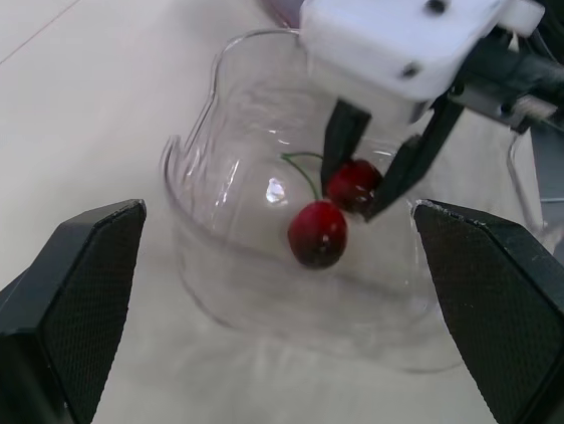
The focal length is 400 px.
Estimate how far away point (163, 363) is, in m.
0.172
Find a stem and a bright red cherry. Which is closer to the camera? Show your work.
Stem: pixel (284, 157), depth ≈ 25.4 cm
Bright red cherry: pixel (317, 233), depth ≈ 19.0 cm
Comparison: 19.0 < 25.4
Closer: bright red cherry
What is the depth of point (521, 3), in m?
0.116
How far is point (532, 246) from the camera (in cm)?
6.7
